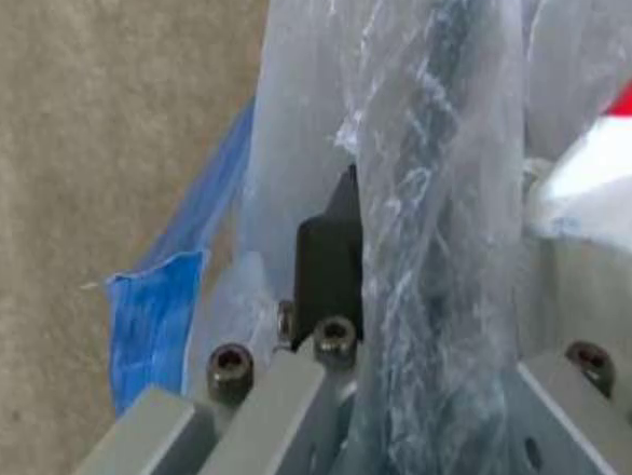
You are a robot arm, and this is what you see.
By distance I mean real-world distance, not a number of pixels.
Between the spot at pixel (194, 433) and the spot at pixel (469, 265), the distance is 5.7 centimeters.
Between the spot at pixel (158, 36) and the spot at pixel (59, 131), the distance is 9.5 centimeters.
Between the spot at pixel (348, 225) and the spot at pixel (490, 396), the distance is 4.5 centimeters.
